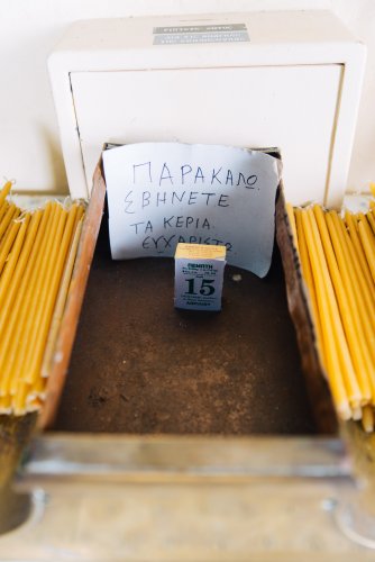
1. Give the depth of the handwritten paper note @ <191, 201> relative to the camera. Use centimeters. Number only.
92.8
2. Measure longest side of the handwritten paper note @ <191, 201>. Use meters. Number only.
0.180
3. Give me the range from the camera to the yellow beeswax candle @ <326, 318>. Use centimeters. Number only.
82.0
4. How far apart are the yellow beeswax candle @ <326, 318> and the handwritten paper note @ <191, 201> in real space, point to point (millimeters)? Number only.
207
